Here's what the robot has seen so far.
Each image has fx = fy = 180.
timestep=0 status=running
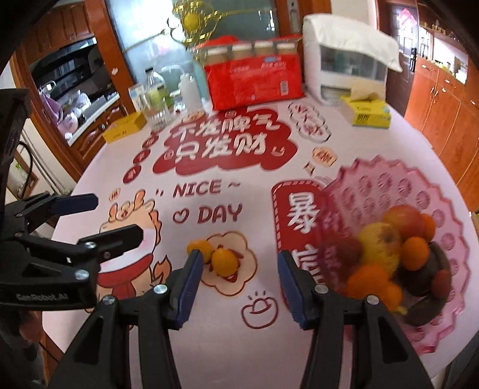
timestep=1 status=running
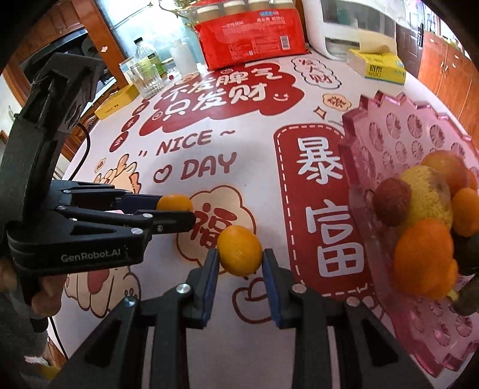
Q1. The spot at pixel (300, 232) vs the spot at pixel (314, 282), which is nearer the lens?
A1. Of the spot at pixel (314, 282) and the spot at pixel (300, 232), the one nearer the lens is the spot at pixel (314, 282).

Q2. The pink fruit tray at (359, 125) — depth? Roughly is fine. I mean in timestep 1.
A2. From the lens, the pink fruit tray at (359, 125) is about 5in away.

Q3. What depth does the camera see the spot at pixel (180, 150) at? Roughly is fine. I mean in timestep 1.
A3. The spot at pixel (180, 150) has a depth from the camera of 10in.

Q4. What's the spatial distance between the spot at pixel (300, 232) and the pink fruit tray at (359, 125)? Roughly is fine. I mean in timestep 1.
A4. The real-world distance between the spot at pixel (300, 232) and the pink fruit tray at (359, 125) is approximately 4in.

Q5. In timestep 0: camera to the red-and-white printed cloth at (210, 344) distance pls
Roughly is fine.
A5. The red-and-white printed cloth at (210, 344) sits 7in from the camera.

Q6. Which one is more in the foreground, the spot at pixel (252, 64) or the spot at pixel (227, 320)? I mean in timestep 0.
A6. In the depth comparison of the spot at pixel (252, 64) and the spot at pixel (227, 320), the closer one is the spot at pixel (227, 320).

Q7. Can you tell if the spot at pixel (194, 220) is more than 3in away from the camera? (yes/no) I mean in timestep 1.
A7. Yes

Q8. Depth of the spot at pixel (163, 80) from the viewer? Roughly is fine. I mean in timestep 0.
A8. The picture puts the spot at pixel (163, 80) at a depth of 20in.

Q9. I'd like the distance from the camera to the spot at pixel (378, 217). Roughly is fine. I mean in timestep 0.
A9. The distance from the camera to the spot at pixel (378, 217) is 9in.

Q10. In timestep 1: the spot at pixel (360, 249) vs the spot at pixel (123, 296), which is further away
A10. Of the spot at pixel (360, 249) and the spot at pixel (123, 296), the more distant from the viewpoint is the spot at pixel (123, 296).

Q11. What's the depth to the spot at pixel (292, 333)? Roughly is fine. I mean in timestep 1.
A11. Measured from the camera, the spot at pixel (292, 333) is 5in away.

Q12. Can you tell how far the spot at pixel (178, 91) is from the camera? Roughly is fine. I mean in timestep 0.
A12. The depth of the spot at pixel (178, 91) is 21in.

